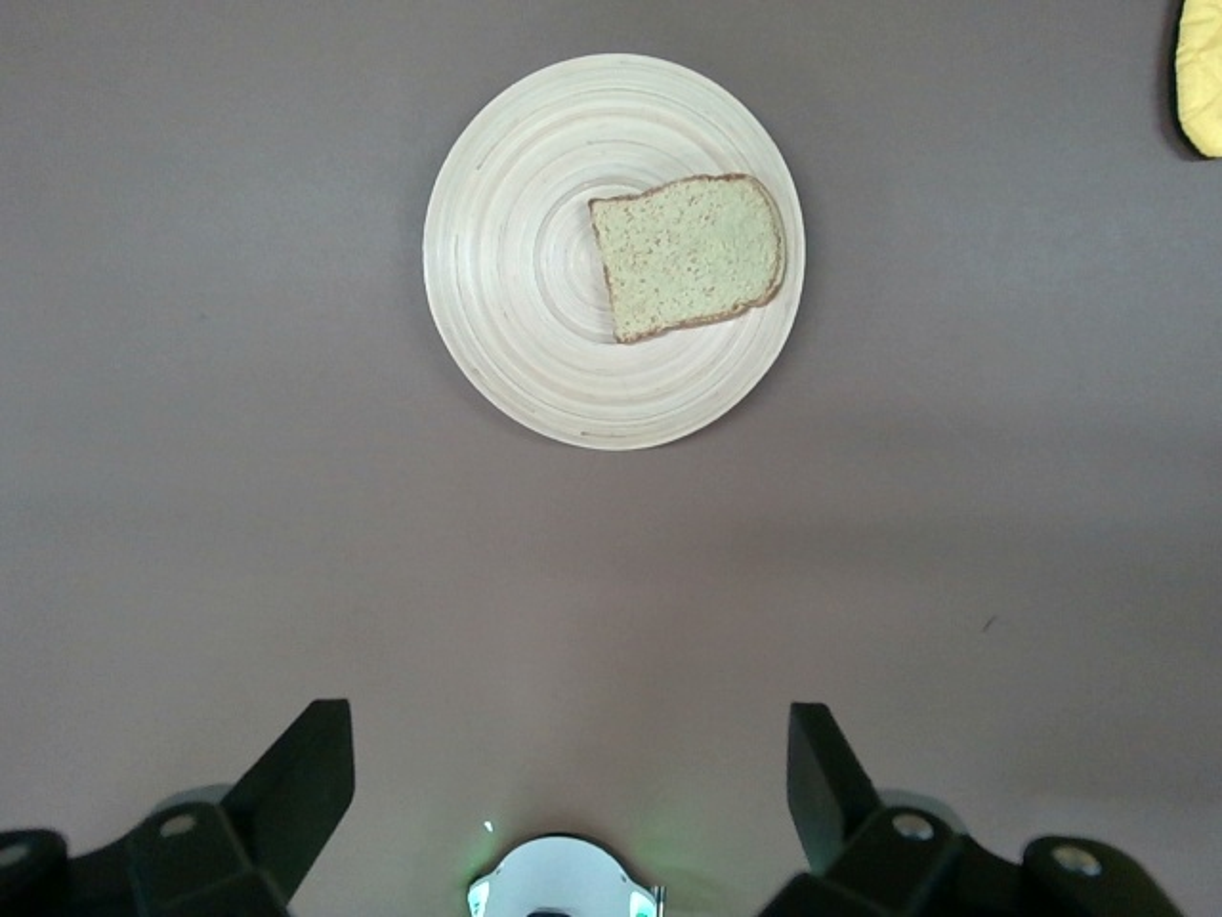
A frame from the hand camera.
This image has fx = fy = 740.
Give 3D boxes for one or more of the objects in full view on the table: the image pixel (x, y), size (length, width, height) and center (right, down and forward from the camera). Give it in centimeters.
white round plate: [516, 293]; [29.8, 29.3, 3.4]; [0.2, -16.0, 60.5] cm

